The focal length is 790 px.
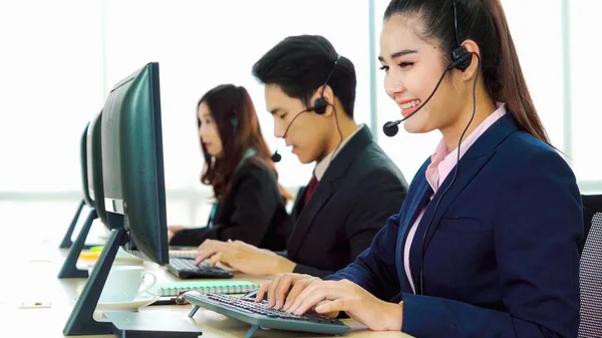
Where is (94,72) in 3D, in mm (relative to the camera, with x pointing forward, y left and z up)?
(5258, 1376, 643)

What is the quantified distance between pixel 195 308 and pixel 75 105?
4.08 m

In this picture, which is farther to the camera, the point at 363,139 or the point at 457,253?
the point at 363,139

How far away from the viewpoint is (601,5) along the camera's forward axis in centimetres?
583

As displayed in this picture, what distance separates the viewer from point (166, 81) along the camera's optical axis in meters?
5.36

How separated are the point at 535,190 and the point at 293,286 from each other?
0.43 metres

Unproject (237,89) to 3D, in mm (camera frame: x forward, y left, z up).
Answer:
(3576, 289, 360)

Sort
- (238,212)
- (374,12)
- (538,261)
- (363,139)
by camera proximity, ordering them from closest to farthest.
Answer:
(538,261)
(363,139)
(238,212)
(374,12)

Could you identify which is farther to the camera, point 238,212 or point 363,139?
point 238,212

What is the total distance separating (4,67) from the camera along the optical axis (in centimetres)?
521

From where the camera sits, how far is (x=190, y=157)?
17.7 ft

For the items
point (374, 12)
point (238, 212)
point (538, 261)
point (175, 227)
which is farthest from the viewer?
point (374, 12)

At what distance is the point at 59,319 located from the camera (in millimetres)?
1449

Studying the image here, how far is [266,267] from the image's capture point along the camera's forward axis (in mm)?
2084

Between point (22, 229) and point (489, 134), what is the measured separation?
4590 mm

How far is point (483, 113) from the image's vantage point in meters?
1.42

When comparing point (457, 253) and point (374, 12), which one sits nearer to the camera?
point (457, 253)

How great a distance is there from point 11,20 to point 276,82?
11.4 ft

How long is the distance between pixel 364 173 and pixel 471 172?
820mm

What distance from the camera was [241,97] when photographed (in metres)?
3.56

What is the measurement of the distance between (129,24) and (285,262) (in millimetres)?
3587

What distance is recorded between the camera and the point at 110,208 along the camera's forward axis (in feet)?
4.57

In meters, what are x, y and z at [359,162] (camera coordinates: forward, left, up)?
(2.20, -0.16, 0.02)
